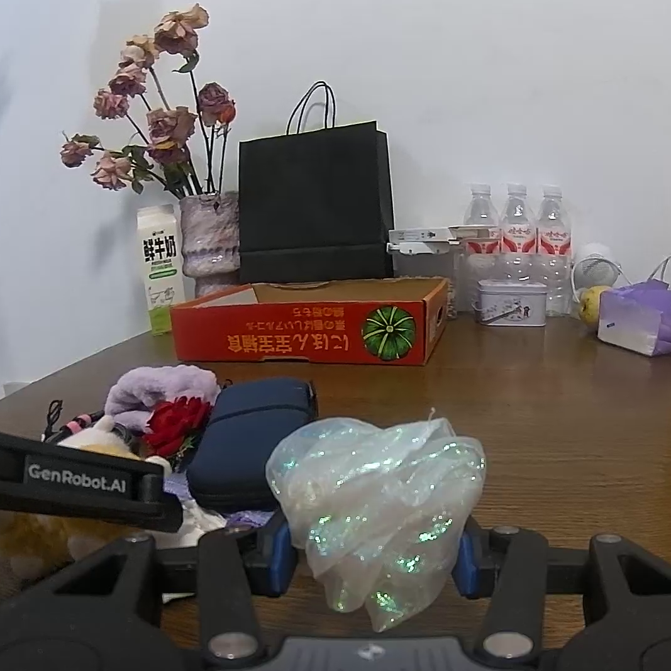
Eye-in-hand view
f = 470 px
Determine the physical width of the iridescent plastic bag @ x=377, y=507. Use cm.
~5.0 cm
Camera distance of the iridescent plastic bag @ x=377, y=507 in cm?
~10.6 cm
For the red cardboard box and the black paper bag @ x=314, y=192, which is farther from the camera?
the black paper bag
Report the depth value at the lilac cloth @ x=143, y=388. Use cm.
~32.7 cm
